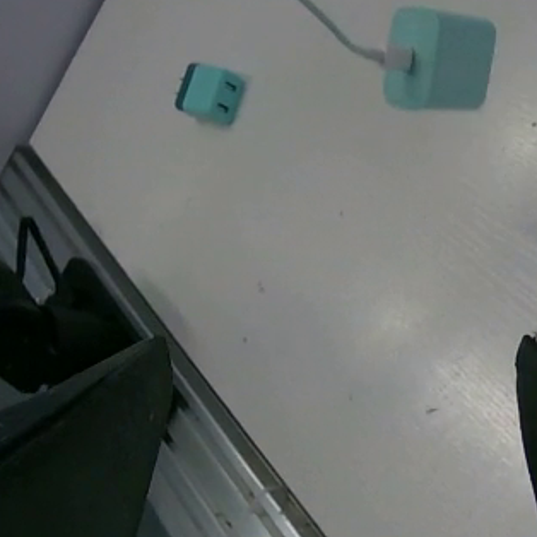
Which side of the small teal adapter block at (211,91), left or right in the camera view, faces away from the teal charger block at (450,45)? left
If someone said the teal charger block at (450,45) is to the right of the small teal adapter block at (211,91) in this photo, would they be wrong? no
Does the teal charger block at (450,45) fail to be farther from the lens than the small teal adapter block at (211,91)? yes
